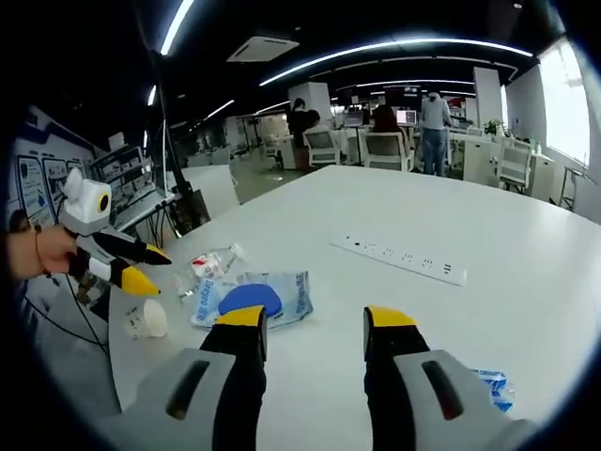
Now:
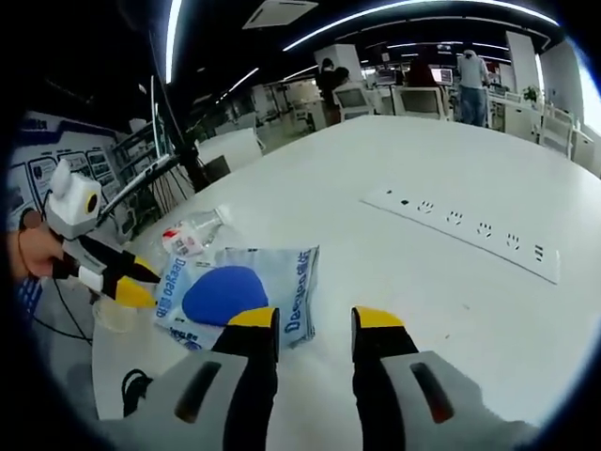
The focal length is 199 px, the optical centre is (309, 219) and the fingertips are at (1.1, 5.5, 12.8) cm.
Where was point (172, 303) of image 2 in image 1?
[208, 310]
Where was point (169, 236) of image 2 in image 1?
[199, 264]
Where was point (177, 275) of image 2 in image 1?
[209, 291]
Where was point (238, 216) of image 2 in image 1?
[244, 251]
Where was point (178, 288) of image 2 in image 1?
[212, 300]
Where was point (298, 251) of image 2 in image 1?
[294, 273]
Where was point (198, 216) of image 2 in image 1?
[219, 251]
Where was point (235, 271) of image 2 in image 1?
[255, 287]
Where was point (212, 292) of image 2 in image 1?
[242, 300]
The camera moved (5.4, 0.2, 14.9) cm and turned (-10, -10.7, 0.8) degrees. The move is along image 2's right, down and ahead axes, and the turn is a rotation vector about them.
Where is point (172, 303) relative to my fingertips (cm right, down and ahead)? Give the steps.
Match in image 1: (208, 310)
Lens distortion: too large to triangulate
Depth by eye ≈ 18.4 cm
Right of the camera ≈ -16.9 cm
Down from the camera ≈ 10.4 cm
From the fingertips = (right, down, depth) - fingertips = (-16.9, 10.4, 18.4) - (1.1, 5.5, 12.8) = (-18.0, 4.9, 5.6) cm
Would the fingertips close on that exact spot? no
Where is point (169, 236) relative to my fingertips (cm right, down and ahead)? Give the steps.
Match in image 1: (199, 264)
Lens distortion: too large to triangulate
Depth by eye ≈ 23.2 cm
Right of the camera ≈ -20.2 cm
Down from the camera ≈ 2.4 cm
From the fingertips = (right, down, depth) - fingertips = (-20.2, 2.4, 23.2) - (1.1, 5.5, 12.8) = (-21.3, -3.1, 10.4) cm
Would the fingertips close on that exact spot? no
